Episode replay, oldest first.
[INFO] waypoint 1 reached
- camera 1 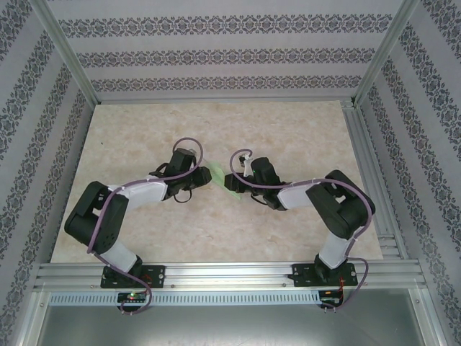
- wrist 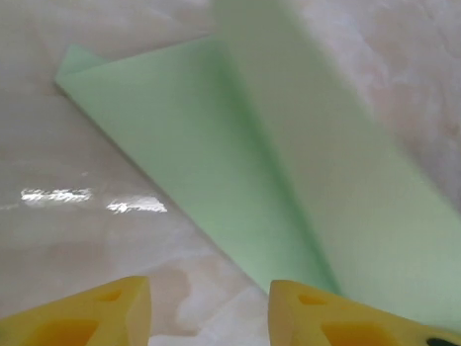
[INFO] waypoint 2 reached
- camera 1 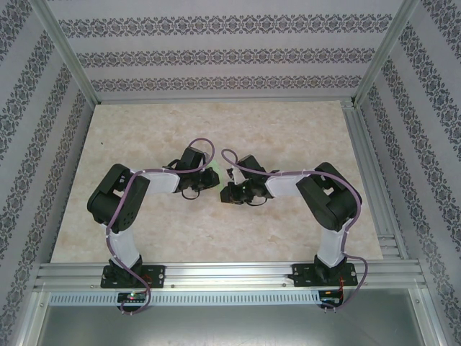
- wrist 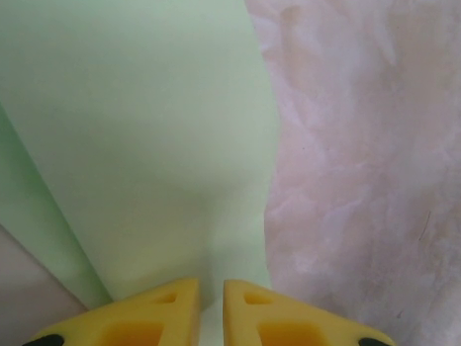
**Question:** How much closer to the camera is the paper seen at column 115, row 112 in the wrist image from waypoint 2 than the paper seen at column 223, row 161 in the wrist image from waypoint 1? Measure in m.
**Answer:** 0.07 meters

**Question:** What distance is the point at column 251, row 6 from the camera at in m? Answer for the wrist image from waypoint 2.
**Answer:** About 0.10 meters

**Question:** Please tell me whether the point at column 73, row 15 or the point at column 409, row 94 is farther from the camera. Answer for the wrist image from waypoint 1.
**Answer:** The point at column 409, row 94

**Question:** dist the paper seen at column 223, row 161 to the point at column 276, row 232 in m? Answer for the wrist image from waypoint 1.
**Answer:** About 0.04 meters

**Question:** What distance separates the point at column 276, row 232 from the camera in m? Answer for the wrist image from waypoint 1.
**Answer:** About 0.16 meters

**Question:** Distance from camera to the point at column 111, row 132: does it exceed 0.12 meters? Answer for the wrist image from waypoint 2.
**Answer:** No

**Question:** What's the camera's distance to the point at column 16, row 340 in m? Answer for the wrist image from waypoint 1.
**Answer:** About 0.06 meters

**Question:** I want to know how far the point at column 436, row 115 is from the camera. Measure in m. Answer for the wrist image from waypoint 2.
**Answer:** About 0.16 meters

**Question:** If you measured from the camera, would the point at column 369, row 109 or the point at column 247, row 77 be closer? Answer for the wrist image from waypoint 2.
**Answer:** The point at column 247, row 77

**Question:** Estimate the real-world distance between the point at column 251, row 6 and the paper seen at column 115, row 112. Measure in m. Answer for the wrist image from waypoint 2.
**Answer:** About 0.05 meters

